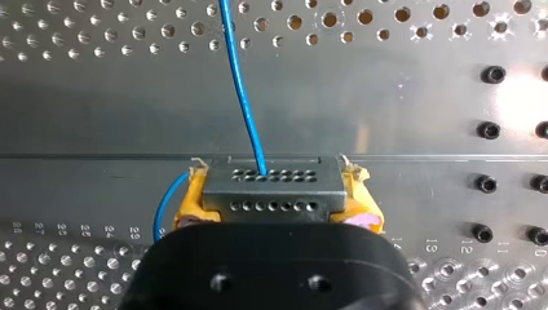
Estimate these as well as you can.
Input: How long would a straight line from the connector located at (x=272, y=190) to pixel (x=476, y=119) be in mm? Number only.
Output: 156
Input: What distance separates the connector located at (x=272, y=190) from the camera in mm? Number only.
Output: 117
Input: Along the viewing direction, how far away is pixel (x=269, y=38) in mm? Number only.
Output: 232
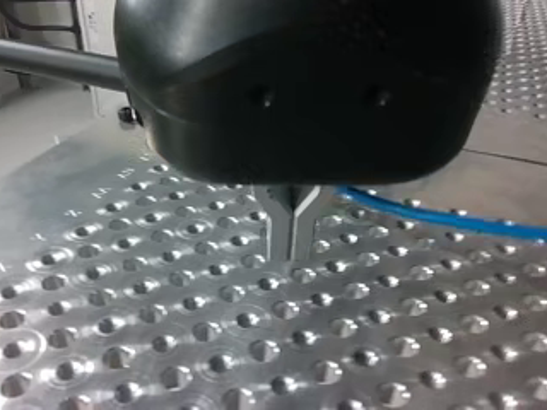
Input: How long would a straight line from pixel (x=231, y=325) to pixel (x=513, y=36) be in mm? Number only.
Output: 455
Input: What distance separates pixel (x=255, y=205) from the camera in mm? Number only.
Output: 234
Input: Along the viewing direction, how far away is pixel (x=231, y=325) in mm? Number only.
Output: 171
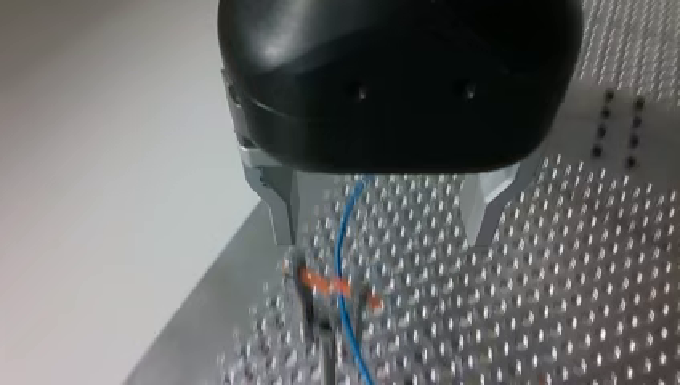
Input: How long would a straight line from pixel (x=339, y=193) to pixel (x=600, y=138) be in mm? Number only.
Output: 262
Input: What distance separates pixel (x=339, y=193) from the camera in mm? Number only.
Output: 431
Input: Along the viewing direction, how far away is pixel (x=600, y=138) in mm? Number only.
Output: 475
